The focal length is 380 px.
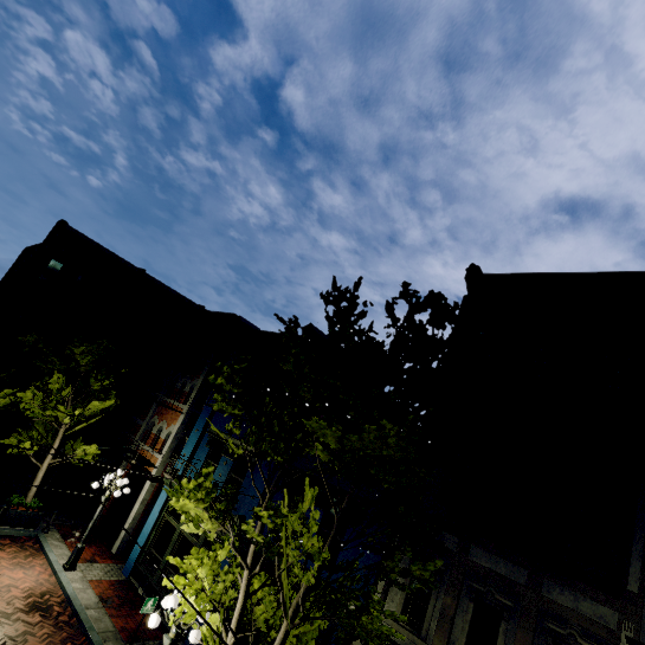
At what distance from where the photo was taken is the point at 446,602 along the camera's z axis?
859cm

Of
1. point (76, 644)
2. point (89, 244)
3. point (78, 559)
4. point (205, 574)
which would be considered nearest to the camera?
point (205, 574)

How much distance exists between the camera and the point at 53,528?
17.1 m

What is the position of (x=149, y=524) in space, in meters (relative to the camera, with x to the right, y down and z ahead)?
(-7.06, 8.37, 15.90)

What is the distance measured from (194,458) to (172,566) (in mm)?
3884

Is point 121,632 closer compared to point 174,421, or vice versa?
point 121,632

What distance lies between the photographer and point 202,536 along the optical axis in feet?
46.0

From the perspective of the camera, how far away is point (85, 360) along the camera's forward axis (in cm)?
1656

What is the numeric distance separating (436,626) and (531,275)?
31.1 ft

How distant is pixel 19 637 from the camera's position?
10542 mm

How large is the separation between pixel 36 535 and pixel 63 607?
510cm

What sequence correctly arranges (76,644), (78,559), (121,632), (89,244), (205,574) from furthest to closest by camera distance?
(89,244)
(78,559)
(121,632)
(76,644)
(205,574)

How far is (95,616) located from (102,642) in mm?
1302

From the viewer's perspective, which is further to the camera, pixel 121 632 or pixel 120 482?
pixel 120 482

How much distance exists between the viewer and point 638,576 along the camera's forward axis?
6.90 m

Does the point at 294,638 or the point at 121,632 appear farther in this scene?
the point at 121,632

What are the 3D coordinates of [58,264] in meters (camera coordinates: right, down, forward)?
(-15.72, -3.45, 23.78)

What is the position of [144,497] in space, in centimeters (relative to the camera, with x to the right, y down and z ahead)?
(-803, 802, 1763)

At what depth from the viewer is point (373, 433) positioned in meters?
6.95

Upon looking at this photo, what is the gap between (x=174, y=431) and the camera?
18.6m

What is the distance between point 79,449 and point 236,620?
12.9 metres

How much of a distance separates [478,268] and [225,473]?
1224 centimetres

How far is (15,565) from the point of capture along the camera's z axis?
540 inches
